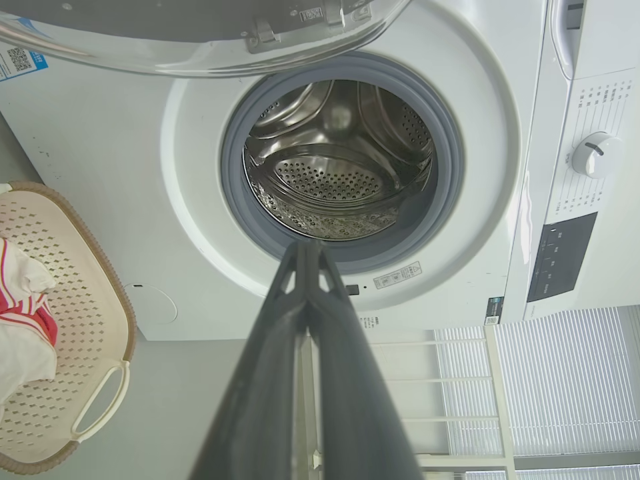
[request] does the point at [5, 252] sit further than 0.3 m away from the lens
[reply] yes
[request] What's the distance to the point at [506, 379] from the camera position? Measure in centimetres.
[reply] 177.3
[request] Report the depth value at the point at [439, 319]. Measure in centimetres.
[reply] 59.0
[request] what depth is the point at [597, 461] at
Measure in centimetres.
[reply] 155.9
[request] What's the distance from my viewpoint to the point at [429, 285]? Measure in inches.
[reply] 22.0
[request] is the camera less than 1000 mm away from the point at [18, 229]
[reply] yes
